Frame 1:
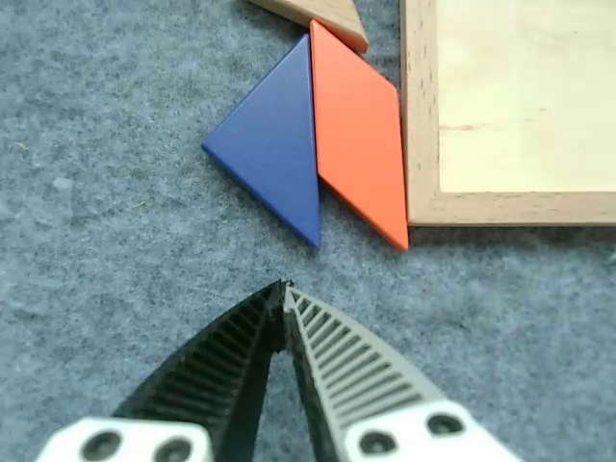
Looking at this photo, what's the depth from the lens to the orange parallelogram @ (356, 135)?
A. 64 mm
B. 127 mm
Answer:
B. 127 mm
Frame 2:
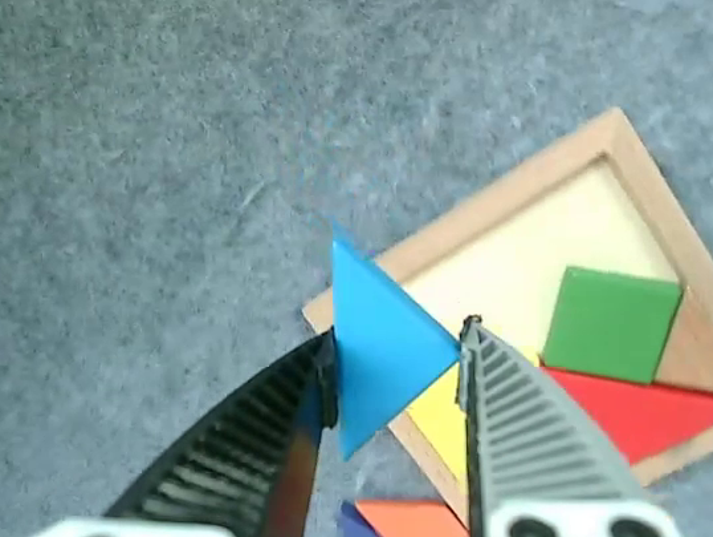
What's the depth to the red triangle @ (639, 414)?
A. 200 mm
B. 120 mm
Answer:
A. 200 mm
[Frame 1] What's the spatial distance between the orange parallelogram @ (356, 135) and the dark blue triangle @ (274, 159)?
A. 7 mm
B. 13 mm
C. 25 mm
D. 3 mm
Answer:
C. 25 mm
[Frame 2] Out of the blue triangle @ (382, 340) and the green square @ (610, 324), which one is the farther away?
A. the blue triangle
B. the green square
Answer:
B. the green square
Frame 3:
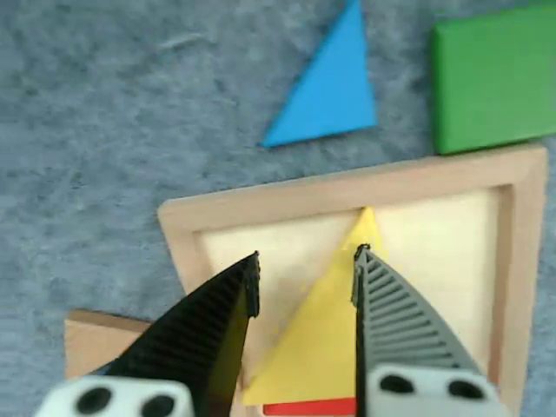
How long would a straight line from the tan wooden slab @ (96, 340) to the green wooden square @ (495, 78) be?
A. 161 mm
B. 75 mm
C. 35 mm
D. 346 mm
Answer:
A. 161 mm
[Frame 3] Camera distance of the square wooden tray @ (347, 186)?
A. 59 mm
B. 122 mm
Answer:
B. 122 mm
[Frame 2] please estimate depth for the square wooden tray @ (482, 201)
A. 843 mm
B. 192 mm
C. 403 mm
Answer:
B. 192 mm
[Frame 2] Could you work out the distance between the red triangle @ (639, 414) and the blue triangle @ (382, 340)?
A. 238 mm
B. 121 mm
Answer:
B. 121 mm
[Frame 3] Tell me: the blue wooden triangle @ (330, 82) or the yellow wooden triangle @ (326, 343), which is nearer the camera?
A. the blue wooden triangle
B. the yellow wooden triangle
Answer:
A. the blue wooden triangle
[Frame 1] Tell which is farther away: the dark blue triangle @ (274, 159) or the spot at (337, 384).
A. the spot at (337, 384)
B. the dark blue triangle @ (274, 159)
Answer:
B. the dark blue triangle @ (274, 159)
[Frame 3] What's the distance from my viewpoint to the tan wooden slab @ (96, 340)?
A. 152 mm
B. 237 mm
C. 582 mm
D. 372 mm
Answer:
A. 152 mm
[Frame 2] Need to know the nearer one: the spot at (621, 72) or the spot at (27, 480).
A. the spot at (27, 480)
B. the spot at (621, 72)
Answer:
B. the spot at (621, 72)
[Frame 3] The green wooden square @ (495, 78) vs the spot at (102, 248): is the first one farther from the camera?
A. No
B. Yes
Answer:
A. No
